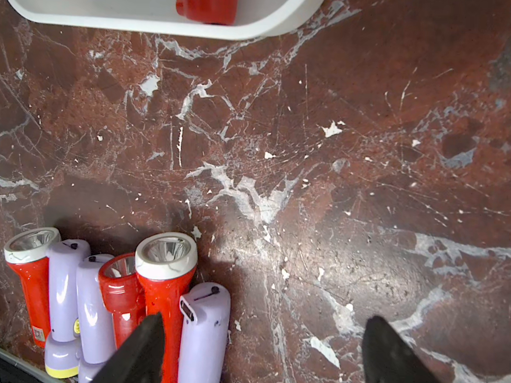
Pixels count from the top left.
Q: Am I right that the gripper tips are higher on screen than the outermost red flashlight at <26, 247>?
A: No.
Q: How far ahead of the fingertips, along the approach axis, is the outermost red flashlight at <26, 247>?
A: 7.1 in.
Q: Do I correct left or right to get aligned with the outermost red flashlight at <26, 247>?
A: Left.
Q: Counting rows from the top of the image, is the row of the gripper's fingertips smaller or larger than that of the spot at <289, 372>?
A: Smaller.
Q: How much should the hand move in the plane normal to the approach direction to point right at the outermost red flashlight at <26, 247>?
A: 9.4 in to the left / 5.5 in down.
